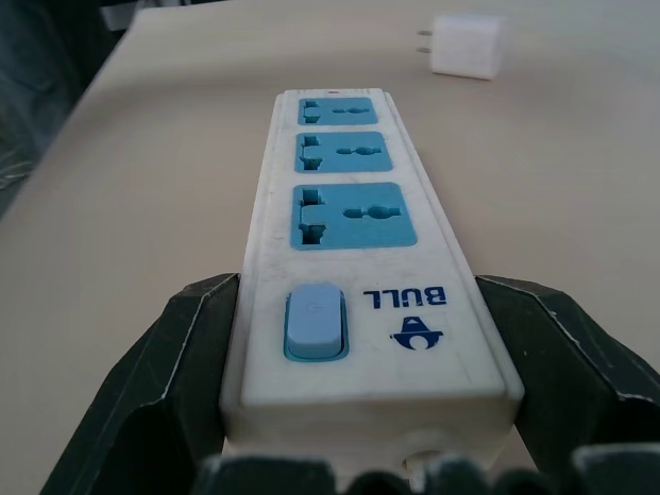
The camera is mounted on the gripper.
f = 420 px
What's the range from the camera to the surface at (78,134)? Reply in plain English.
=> 24.9 centimeters or so.
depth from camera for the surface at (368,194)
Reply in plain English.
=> Approximately 12.2 centimeters.
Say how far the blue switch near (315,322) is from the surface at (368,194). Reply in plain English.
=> Estimated: 5.5 centimeters.
